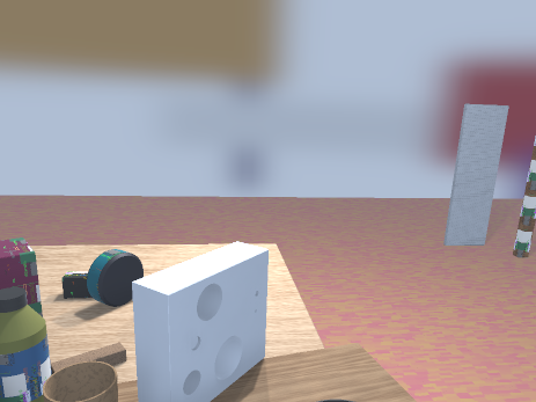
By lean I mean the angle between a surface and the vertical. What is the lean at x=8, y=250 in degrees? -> Approx. 89 degrees.
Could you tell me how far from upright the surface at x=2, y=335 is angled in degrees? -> Approx. 34 degrees.
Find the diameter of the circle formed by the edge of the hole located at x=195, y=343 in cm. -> Approx. 1.4cm.
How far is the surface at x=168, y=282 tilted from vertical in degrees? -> Approx. 90 degrees.
